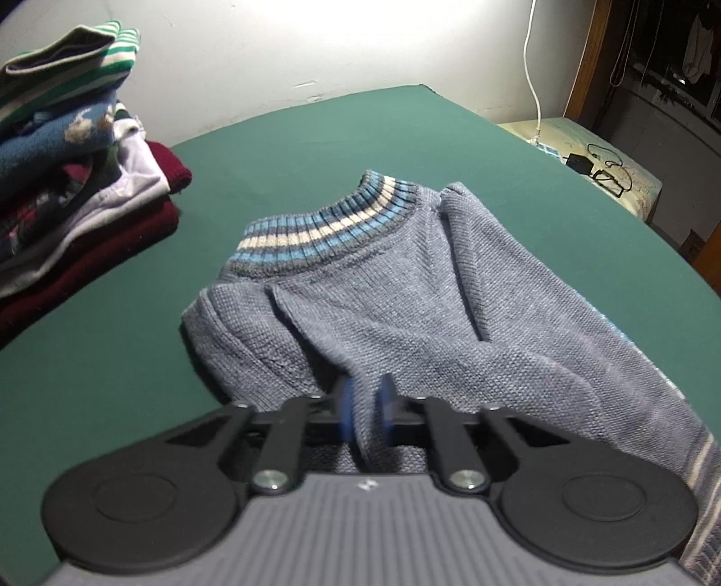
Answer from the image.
Is the surface at (231, 66) more distant from the camera than 60 cm?
Answer:
No
depth from camera for the spot at pixel (451, 316)
Measure in centimetres.
Answer:
20.7 cm
What's the distance from my viewpoint to the surface at (361, 429) in centimetres?
Answer:
15.2 cm
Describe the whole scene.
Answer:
A gripper is positioned over a grey knitted garment lying rumpled on a green surface, with a striped band along its edge. Folded fabrics in several colours are stacked to one side, against a pale wall. In the background, a white cable hangs down near a smaller surface that holds a black plug-like object and some dark cord.
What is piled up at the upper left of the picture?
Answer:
A stack of folded clothes
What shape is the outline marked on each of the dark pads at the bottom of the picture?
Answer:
The outline on each pad is a rounded oval.
